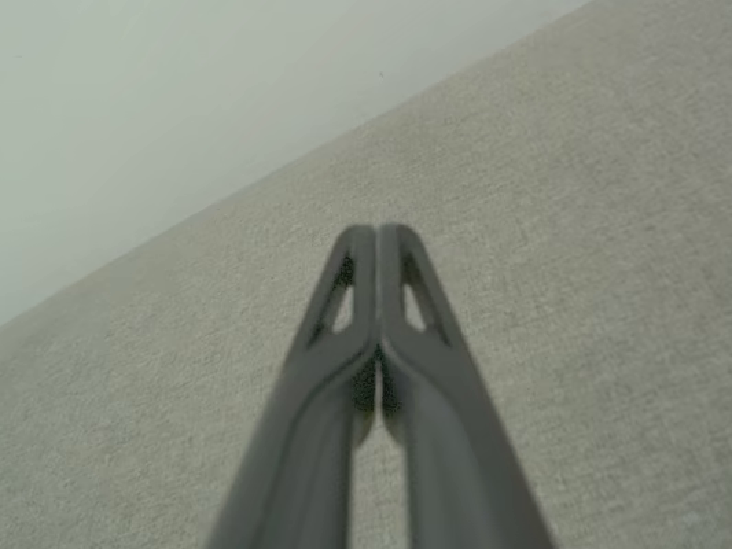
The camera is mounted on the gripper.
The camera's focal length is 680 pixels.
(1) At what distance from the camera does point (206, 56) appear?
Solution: Around 25.6 inches
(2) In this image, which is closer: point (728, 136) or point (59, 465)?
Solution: Point (728, 136)
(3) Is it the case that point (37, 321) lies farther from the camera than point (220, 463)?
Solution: Yes
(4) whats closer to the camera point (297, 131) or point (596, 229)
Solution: Point (596, 229)
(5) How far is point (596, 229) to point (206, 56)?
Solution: Around 19.7 inches
